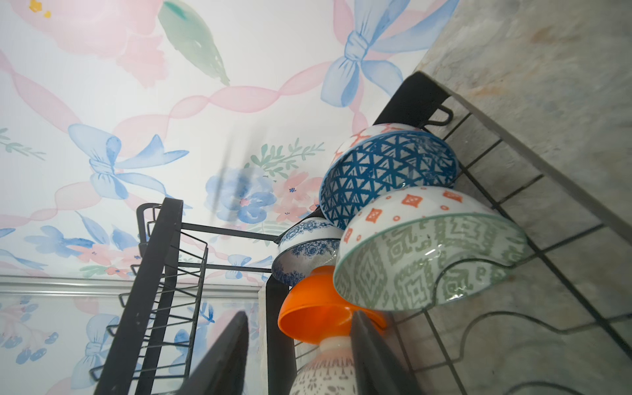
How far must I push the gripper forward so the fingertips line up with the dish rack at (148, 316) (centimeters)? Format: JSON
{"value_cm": 5.0}
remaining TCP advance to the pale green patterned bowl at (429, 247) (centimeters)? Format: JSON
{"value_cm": 9.2}
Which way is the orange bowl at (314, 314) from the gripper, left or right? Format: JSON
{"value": "right"}
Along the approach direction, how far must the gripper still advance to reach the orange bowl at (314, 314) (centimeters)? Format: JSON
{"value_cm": 11.5}
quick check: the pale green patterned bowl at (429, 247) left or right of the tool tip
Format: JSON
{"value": "right"}
